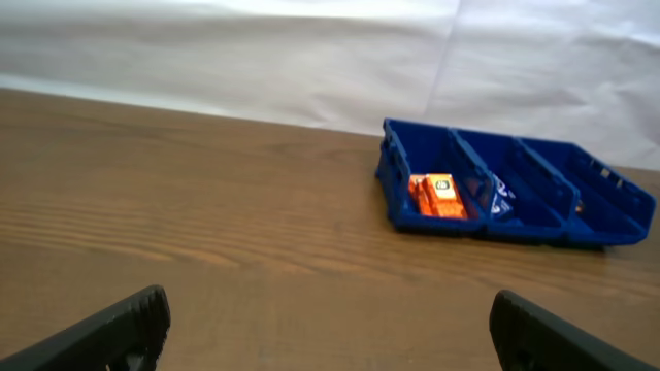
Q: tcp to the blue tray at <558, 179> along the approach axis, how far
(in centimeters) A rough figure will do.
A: Only counting the approach direction, the blue tray at <558, 179> is forward of the fingertip plane by 30 centimeters.
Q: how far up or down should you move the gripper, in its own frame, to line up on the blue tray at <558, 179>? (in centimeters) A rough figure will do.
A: The up/down offset of the blue tray at <558, 179> from the tool axis, in the end effector's frame, is 9 centimeters down.
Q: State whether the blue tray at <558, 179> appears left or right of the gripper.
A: In the photo, the blue tray at <558, 179> is found to the right of the gripper.
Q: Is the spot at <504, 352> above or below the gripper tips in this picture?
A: In the picture, the spot at <504, 352> is below the gripper tips.
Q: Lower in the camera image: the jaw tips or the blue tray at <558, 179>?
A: The jaw tips are lower in the camera image.
